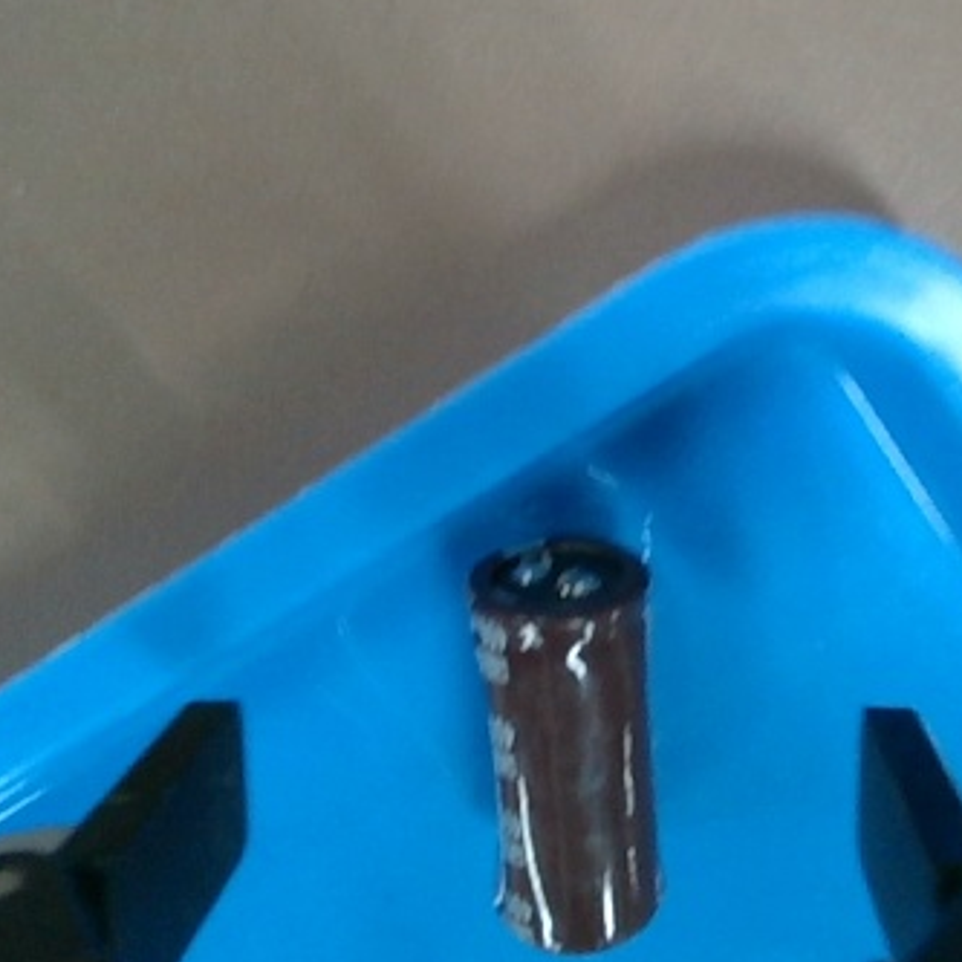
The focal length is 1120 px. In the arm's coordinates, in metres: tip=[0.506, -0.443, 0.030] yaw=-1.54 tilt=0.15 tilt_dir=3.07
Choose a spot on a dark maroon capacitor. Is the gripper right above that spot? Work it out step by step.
Dark maroon capacitor: pixel (559, 605)
Spot straight below the gripper: (553, 758)
Gap right in the image ≈ 0.002 m
Gap up in the image ≈ 0.023 m
Image right, in the arm's axes = (cos(yaw), sin(yaw)) = (cos(-1.54), sin(-1.54)) = (0.031, -1.000)
Image up, in the arm's axes = (-sin(yaw), cos(yaw)) = (1.000, 0.031)
Move = gap right * image right + gap up * image up = 0.002 * (0.031, -1.000) + 0.023 * (1.000, 0.031) = (0.023, -0.001) m
New position = tip + move = (0.506, -0.443) + (0.023, -0.001) = (0.529, -0.444) m
Distance to move = sqrt(0.023^2 + (-0.001)^2) = 0.023 m
Lined up (within 0.02 m)? 0.023 >= 0.02, so no
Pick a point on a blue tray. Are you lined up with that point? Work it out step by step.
Blue tray: pixel (807, 417)
Spot straight below the gripper: (553, 758)
Gap right in the image ≈ 0.041 m
Gap up in the image ≈ 0.045 m
Image right, in the arm's axes = (cos(yaw), sin(yaw)) = (cos(-1.54), sin(-1.54)) = (0.031, -1.000)
Image up, in the arm's axes = (-sin(yaw), cos(yaw)) = (1.000, 0.031)
Move = gap right * image right + gap up * image up = 0.041 * (0.031, -1.000) + 0.045 * (1.000, 0.031) = (0.046, -0.040) m
New position = tip + move = (0.506, -0.443) + (0.046, -0.040) = (0.552, -0.483) m
Distance to move = sqrt(0.046^2 + (-0.040)^2) = 0.061 m
Lined up (within 0.02 m)? 0.061 >= 0.02, so no
